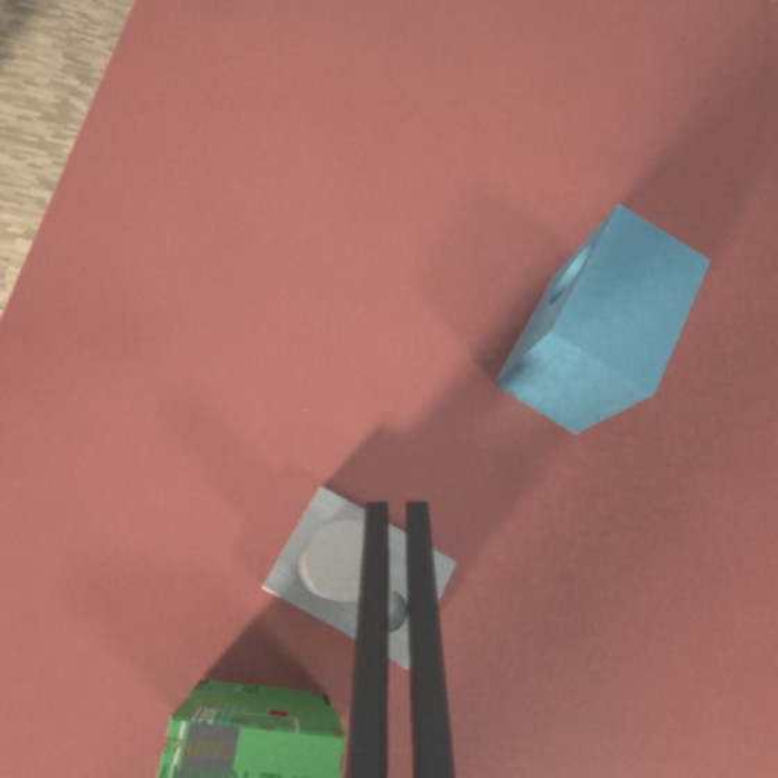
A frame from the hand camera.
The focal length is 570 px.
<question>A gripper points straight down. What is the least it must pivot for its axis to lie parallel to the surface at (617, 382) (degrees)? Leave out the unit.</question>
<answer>1</answer>
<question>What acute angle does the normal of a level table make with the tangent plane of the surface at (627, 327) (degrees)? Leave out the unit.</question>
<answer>90</answer>
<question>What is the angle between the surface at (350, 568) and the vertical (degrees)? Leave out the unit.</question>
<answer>90</answer>
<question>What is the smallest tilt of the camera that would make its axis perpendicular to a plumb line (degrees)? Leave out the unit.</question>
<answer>69</answer>
